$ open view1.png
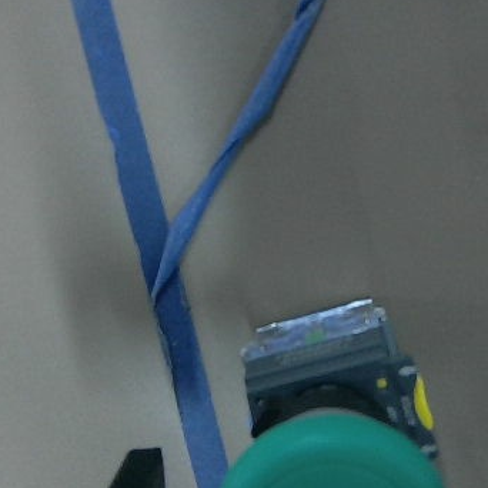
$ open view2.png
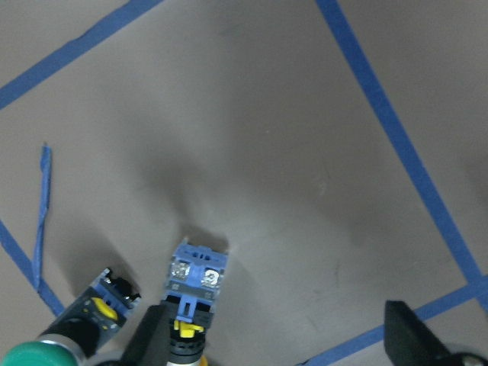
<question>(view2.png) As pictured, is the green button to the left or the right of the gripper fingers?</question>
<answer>left</answer>
